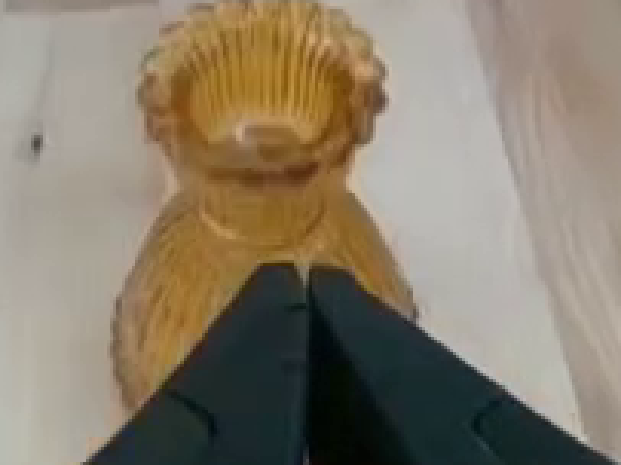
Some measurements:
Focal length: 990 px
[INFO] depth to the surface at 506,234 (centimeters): 24.2
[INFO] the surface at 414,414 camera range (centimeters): 7.3
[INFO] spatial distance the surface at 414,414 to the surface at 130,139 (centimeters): 19.2
